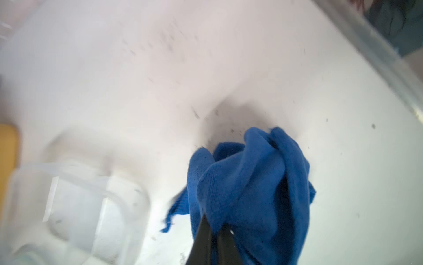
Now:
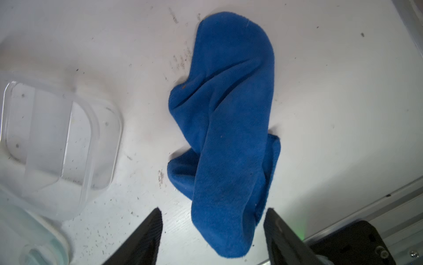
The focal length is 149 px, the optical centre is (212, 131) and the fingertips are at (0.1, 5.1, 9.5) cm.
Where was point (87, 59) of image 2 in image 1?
[122, 148]
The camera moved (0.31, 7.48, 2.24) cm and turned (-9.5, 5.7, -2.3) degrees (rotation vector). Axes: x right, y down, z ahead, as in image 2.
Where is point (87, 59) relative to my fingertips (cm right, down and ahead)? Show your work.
In image 1: (122, 148)
Lens distortion: small, but non-square pixels can throw off triangulation
Depth by eye ≈ 21.2 cm
Right of the camera ≈ -17.9 cm
Down from the camera ≈ -9.5 cm
From the fingertips = (right, down, depth) - fingertips = (-17.9, -9.5, 21.2) - (0.1, 5.1, 9.5) = (-18.0, -14.6, 11.7) cm
Would closing now pinch that exact spot? no
